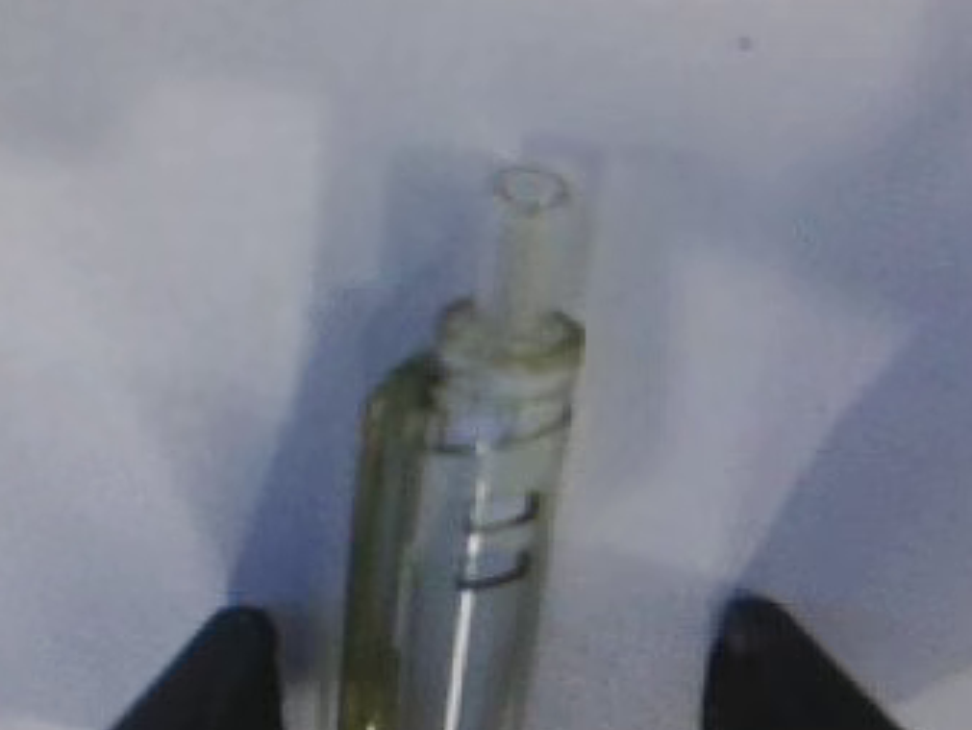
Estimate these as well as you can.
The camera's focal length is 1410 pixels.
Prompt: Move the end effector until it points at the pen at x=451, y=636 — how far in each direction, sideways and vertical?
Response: Just 0.3 centimetres to the left and 0.7 centimetres up.

